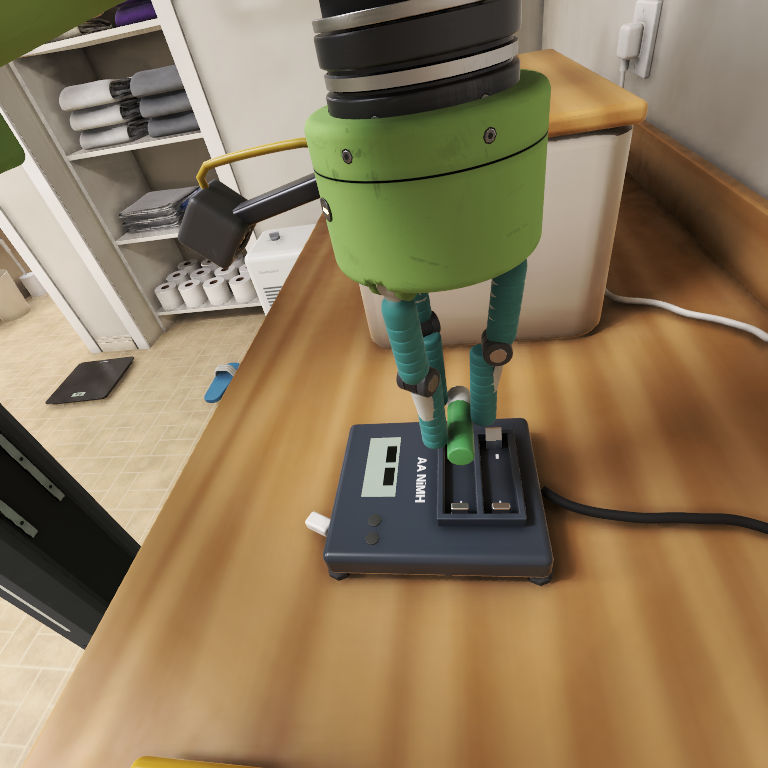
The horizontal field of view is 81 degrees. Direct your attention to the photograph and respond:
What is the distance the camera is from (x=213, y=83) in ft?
4.848

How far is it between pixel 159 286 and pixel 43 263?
0.471 m

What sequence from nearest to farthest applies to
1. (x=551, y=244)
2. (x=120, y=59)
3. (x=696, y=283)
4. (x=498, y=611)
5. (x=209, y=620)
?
1. (x=498, y=611)
2. (x=209, y=620)
3. (x=551, y=244)
4. (x=696, y=283)
5. (x=120, y=59)

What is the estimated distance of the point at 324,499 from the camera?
320mm

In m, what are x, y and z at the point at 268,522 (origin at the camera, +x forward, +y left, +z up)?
(0.313, 0.081, -0.097)

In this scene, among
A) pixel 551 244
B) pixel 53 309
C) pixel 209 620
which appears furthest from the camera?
pixel 53 309

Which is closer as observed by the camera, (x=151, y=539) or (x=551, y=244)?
(x=151, y=539)

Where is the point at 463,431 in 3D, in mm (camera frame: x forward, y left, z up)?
(237, -42, -25)

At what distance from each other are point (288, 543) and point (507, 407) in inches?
7.63

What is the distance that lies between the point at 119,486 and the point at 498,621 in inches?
65.58

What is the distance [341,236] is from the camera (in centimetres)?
15.9

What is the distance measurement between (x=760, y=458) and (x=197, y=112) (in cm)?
180.1

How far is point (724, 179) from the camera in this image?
45.0 centimetres

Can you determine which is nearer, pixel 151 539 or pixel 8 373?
pixel 151 539

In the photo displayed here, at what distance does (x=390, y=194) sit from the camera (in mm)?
135

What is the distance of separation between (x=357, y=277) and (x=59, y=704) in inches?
11.17

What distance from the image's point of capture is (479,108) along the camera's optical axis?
0.122 meters

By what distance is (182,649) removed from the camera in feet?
0.842

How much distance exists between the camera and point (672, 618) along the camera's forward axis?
228 millimetres

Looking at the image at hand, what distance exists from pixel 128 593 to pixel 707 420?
40.9 cm

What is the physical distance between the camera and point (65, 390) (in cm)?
204.7

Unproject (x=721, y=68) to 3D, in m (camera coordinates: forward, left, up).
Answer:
(0.462, -0.347, 0.325)

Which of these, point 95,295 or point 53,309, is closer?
point 95,295
